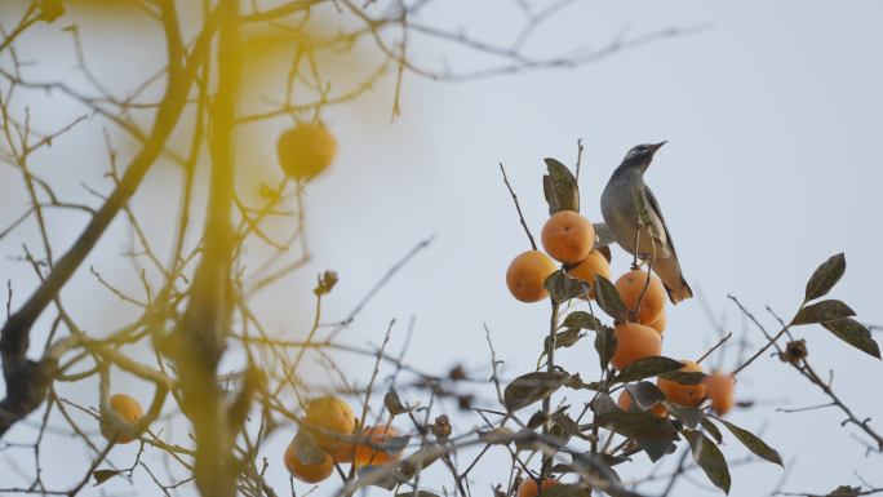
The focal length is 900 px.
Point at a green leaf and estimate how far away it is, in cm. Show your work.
Pixel: (638, 426)
Opposite edges: (595, 418), (677, 433)
Span in the image = √((677 − 595)² + (433 − 418)²) = 83 px
Real span ≈ 10.4 cm
Distance from the camera = focal length × real span ÷ span in the image = 900 × 10.4 ÷ 83 = 112.8 cm
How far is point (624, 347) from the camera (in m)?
1.230
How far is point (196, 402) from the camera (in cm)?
80.1
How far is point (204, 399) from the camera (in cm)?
80.0
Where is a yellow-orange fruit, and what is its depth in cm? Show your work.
Pixel: (306, 150)
Opposite edges: (279, 163), (336, 138)
Span in the image = √((336 − 279)² + (163 − 138)²) = 62 px
Real span ≈ 6.7 cm
Distance from the camera = focal length × real span ÷ span in the image = 900 × 6.7 ÷ 62 = 97.3 cm
